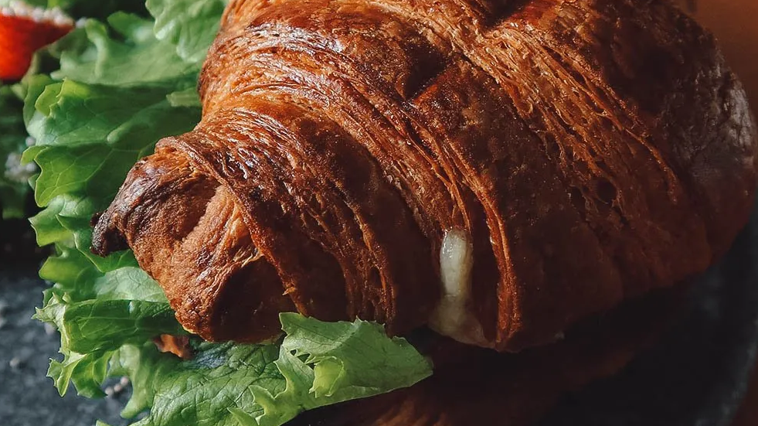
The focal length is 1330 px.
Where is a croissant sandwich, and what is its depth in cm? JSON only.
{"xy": [450, 152], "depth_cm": 24.6}
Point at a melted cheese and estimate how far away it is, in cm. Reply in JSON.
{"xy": [457, 291], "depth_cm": 25.1}
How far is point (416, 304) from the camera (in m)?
0.252
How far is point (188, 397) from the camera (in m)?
0.258
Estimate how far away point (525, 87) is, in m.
0.252
